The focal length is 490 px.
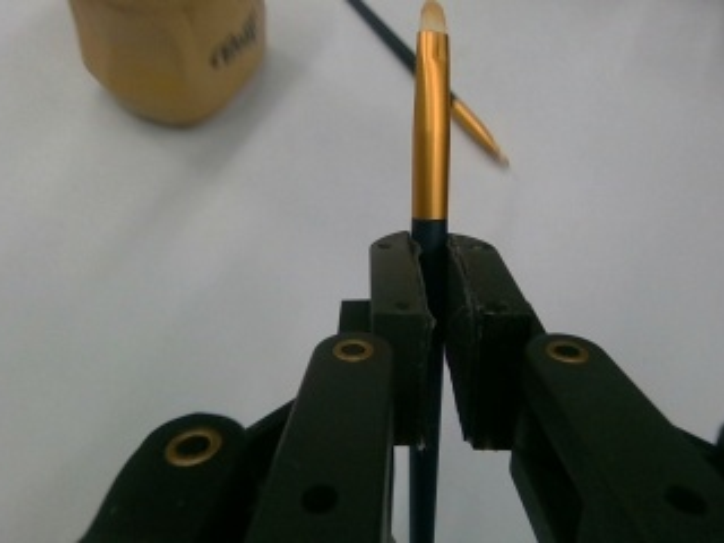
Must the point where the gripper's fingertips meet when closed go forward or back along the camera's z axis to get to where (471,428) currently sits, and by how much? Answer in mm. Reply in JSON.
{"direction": "back", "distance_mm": 26}

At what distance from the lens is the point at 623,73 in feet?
0.890

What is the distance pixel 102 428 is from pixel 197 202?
97 millimetres

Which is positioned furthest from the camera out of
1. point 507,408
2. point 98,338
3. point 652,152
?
point 652,152

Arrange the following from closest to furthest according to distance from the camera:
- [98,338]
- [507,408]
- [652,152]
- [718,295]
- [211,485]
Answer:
1. [211,485]
2. [507,408]
3. [98,338]
4. [718,295]
5. [652,152]

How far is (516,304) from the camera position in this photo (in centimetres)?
8.3

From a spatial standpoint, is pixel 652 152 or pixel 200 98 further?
pixel 652 152

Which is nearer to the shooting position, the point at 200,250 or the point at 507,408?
the point at 507,408

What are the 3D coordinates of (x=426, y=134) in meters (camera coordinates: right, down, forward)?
(0.014, -0.029, 0.104)

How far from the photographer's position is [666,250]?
0.224 meters

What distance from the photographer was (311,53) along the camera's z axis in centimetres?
26.0

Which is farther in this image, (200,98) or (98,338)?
(200,98)

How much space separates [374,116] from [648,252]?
14.6 centimetres

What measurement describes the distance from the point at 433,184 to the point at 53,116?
0.685ft

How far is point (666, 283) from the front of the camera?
8.51 inches

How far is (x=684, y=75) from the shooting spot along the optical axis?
0.899ft

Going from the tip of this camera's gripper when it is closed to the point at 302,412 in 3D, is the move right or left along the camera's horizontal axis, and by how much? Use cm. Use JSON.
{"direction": "left", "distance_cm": 2.2}

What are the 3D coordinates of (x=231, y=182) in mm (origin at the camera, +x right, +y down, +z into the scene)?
(-58, -40, 223)

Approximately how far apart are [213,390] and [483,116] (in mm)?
183

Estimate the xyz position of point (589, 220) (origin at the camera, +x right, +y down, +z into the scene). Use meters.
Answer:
(0.107, -0.024, 0.228)

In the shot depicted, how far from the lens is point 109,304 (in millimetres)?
195

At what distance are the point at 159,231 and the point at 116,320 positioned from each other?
4.1 centimetres

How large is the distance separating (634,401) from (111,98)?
0.254 m

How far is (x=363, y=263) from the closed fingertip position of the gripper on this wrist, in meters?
0.100

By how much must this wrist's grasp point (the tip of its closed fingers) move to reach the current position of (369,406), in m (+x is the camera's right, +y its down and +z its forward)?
(-0.013, 0.015, -0.048)

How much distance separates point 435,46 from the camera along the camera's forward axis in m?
0.104

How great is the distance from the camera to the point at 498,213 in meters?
0.225
